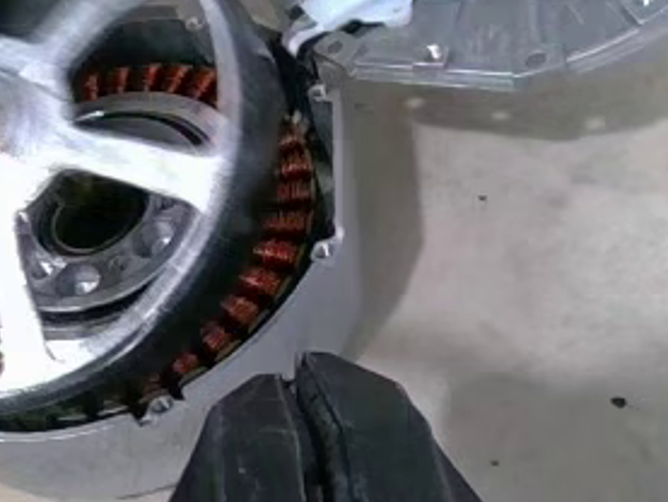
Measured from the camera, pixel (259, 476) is 7.2 cm away.
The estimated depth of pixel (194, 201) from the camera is 14.3 cm.
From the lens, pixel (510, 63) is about 15.6 cm away.
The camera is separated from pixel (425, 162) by 18.9 cm.
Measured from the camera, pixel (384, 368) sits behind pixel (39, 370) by 2.9 cm.
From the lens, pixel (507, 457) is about 15.4 cm away.
